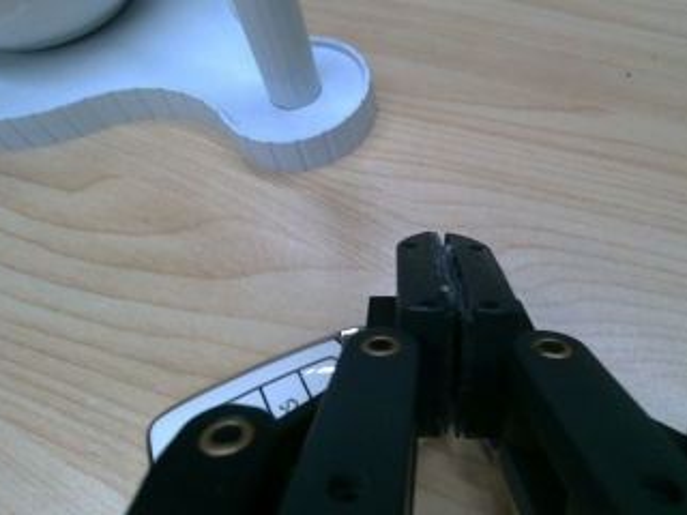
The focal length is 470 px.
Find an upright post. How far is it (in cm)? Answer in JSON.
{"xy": [280, 52], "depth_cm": 15.5}
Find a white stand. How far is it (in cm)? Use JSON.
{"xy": [301, 129], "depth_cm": 16.4}
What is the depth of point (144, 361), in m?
0.139
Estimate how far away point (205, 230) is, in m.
0.162
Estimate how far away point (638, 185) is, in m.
0.158
